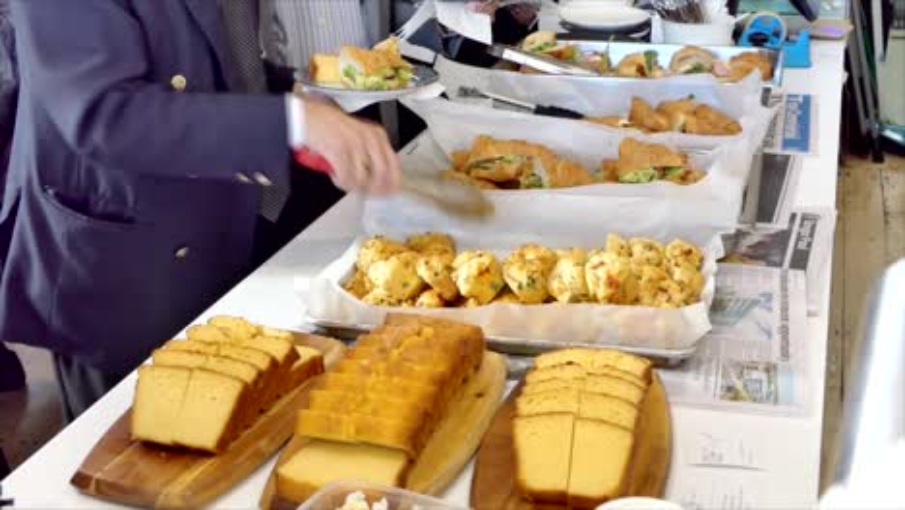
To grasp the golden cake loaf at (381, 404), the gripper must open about 12 centimetres.
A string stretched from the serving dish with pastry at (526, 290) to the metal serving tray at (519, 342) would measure 7 centimetres.
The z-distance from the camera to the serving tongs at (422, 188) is 220 centimetres.
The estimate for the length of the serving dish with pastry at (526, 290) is 46 centimetres.
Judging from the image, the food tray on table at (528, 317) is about 45 centimetres long.
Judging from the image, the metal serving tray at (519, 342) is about 43 centimetres long.
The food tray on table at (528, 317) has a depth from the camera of 203 centimetres.
